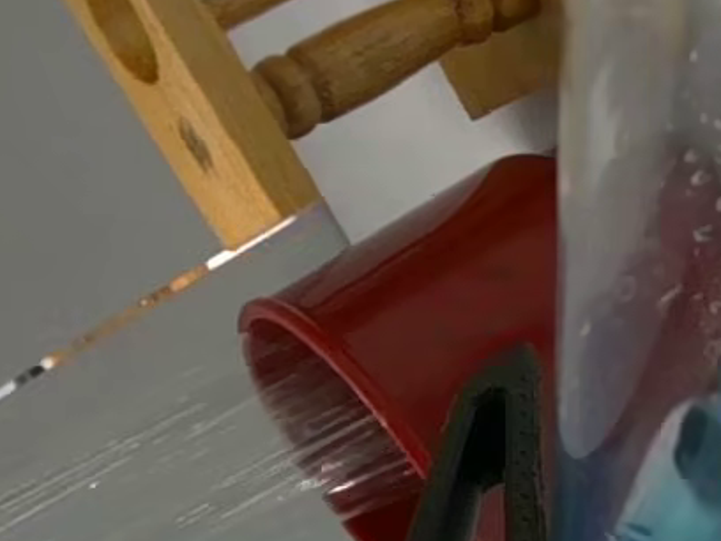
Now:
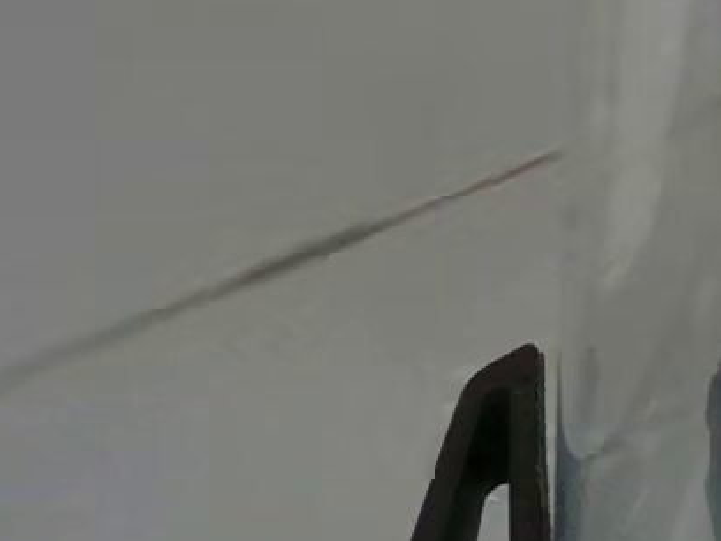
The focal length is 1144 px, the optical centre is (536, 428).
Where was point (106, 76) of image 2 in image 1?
out of view
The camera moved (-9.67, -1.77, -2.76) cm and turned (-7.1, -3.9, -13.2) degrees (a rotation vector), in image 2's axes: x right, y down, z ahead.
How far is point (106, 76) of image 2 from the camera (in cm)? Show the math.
Match in image 1: out of view, so can't triangulate
Estimated depth: about 35.4 cm
